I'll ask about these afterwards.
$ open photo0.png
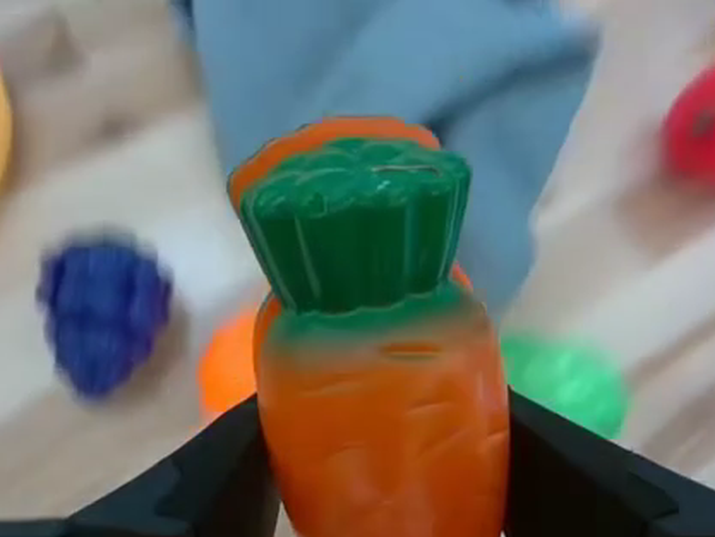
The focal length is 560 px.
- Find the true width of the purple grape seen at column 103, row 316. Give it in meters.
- Probably around 0.049 m.
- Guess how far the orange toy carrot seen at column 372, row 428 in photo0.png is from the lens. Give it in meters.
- Estimated at 0.074 m.
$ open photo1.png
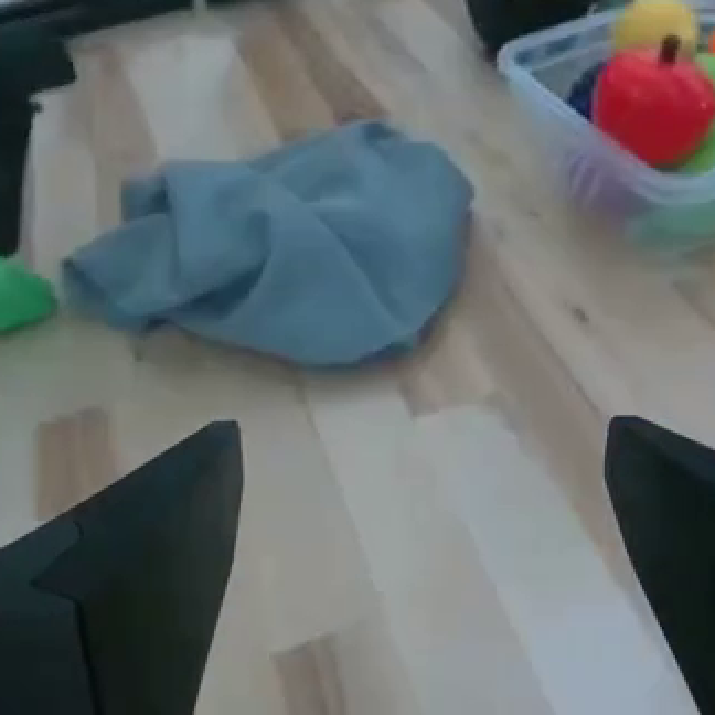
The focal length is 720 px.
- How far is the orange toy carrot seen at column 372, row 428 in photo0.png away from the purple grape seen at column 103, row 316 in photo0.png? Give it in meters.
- 0.156 m
